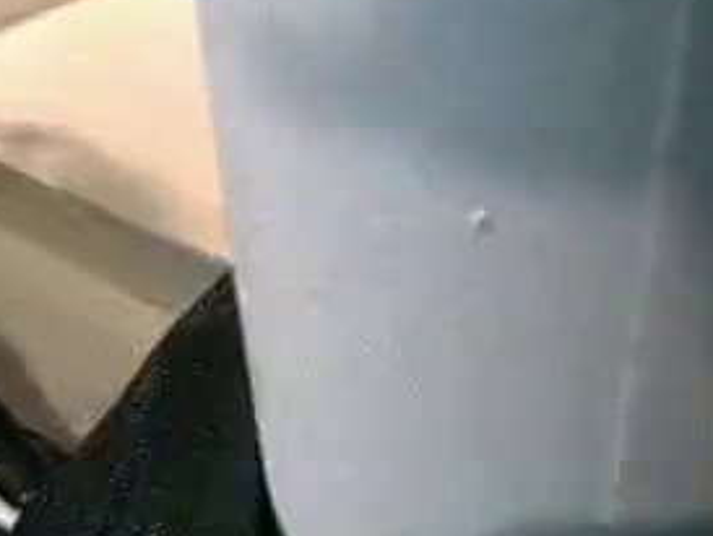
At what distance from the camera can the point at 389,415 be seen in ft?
0.200

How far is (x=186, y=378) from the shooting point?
0.081 meters

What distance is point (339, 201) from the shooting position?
0.182 ft

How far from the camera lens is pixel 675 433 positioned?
0.056 meters

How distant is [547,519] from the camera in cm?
6.0

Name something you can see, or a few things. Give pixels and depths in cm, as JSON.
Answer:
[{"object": "leg", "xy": [649, 183], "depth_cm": 4.9}]

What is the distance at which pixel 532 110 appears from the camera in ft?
0.157

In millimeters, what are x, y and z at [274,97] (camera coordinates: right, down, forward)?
(-4, -9, 55)

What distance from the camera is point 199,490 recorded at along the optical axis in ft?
0.235

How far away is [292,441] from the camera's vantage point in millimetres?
68

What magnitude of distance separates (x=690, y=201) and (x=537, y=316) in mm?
10

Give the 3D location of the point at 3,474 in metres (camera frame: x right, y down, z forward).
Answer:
(-0.064, 0.038, 0.196)

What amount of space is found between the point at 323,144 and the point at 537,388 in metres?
0.018

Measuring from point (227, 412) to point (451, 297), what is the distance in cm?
2.9

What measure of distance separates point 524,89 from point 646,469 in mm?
24
